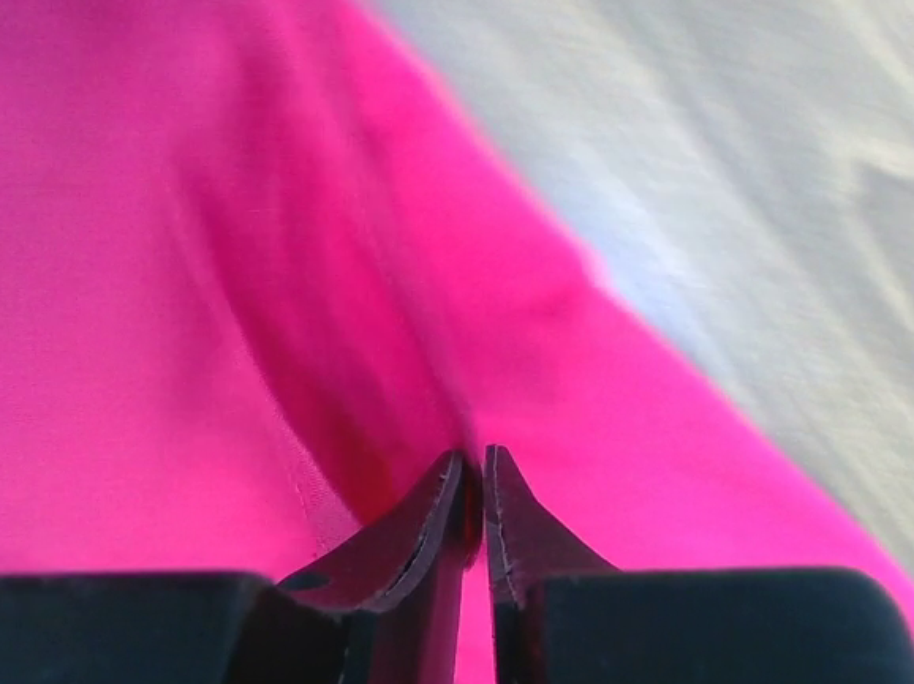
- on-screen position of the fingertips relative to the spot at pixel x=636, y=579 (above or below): Above.
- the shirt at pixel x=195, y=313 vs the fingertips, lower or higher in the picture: Higher.
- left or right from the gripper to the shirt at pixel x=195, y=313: Left.
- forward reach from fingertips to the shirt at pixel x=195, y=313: 2.5 cm.
